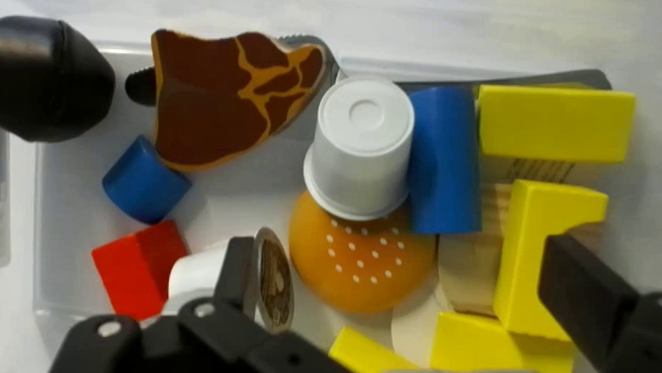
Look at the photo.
How far back from the lens is the red block at 139,269?
A) 25 cm B) 12 cm
A
What is the distance between the camera and point 465,118?
A) 121 cm B) 23 cm C) 69 cm D) 40 cm
B
Which of point 411,193 or point 202,204 is the shorter distance from the camera?
A) point 411,193 B) point 202,204
A
What's the as-the-crow-flies distance from point 281,157 to the red block at 139,269?
A) 9 cm B) 5 cm C) 3 cm
A
Along the viewing direction, how far away is point 228,6?
A) 26 cm B) 14 cm C) 48 cm
A
Give the depth of point 281,157 relative to the camera.
A) 10 cm B) 26 cm C) 16 cm D) 6 cm
B
